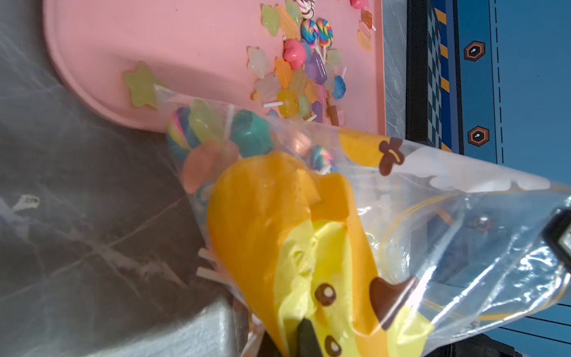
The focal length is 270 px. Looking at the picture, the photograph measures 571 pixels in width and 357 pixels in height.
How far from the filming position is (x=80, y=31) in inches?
4.80

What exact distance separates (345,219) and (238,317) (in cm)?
13.2

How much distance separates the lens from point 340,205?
10.0cm

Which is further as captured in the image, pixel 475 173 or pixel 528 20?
pixel 528 20

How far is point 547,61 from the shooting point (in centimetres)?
56.6

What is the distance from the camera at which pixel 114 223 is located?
0.13 metres

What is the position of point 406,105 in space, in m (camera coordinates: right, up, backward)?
(0.241, 0.137, -0.538)

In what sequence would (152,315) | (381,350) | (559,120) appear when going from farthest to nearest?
(559,120) → (152,315) → (381,350)

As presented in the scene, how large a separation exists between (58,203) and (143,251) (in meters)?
0.04

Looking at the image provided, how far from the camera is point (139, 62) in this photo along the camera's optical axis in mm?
142

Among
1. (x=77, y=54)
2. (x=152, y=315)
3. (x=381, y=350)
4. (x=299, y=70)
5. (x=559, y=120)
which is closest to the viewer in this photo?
(x=381, y=350)

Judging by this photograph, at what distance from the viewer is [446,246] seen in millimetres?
134

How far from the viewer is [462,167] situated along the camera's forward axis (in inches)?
5.36

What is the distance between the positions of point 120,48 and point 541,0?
826 mm

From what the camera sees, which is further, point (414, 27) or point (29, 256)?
point (414, 27)

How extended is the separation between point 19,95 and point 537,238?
0.24m

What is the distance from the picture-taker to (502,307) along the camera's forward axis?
145mm

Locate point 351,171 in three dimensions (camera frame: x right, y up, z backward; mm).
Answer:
(32, 3, -130)

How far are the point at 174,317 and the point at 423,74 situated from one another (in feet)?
1.87

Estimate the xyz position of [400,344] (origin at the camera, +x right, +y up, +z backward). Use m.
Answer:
(0.046, -0.062, -0.106)

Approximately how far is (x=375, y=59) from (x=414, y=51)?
210 millimetres

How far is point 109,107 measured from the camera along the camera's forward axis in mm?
129

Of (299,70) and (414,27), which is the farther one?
(414,27)
